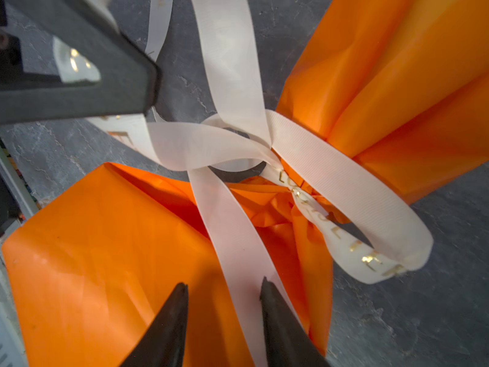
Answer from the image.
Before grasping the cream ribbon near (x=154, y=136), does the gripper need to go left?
Yes
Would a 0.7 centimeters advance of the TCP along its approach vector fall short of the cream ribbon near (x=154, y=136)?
Yes
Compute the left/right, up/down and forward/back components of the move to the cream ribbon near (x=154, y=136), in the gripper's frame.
Left by 2.6 centimeters, up by 6.4 centimeters, forward by 1.7 centimeters
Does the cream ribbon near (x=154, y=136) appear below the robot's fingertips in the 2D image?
No
